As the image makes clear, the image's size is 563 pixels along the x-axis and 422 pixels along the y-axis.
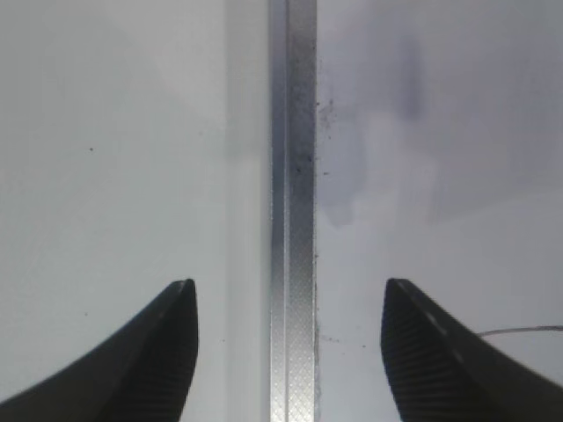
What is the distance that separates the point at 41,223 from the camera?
0.168m

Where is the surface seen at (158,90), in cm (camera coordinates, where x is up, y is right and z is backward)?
(4.1, -4.7, -16.7)

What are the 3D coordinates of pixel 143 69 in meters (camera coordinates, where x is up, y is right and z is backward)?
(0.049, -0.053, -0.167)

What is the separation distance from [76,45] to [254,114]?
0.238 feet

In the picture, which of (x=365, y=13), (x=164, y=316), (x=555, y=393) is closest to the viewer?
(x=555, y=393)

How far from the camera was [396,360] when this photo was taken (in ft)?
0.350

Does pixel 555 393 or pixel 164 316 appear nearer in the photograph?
pixel 555 393

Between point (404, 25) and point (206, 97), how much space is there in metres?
0.080

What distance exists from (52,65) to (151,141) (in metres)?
0.047

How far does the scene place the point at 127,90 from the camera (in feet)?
0.546

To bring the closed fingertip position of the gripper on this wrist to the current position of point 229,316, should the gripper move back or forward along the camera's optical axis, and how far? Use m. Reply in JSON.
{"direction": "forward", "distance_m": 0.050}

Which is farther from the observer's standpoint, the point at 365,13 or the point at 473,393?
the point at 365,13

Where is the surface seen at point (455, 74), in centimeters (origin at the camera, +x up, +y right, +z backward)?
(4.7, 6.7, -16.8)

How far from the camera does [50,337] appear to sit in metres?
0.170

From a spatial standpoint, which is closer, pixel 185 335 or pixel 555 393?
pixel 555 393

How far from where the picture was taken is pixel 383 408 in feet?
0.570

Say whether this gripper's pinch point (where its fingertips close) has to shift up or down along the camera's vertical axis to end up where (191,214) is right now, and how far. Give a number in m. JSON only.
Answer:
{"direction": "up", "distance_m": 0.025}

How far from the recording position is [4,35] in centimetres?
16.6

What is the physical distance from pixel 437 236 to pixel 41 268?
0.155m

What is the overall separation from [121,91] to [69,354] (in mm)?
104

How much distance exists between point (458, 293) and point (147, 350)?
0.131 meters

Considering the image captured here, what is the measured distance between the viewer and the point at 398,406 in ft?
0.353

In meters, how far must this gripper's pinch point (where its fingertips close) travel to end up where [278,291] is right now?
0.050

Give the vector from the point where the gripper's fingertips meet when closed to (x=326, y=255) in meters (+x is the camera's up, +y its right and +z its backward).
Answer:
(0.009, 0.015, -0.049)

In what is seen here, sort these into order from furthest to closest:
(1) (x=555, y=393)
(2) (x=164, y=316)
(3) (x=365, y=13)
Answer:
(3) (x=365, y=13)
(2) (x=164, y=316)
(1) (x=555, y=393)

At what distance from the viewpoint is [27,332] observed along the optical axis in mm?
170

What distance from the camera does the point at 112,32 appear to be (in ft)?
0.545
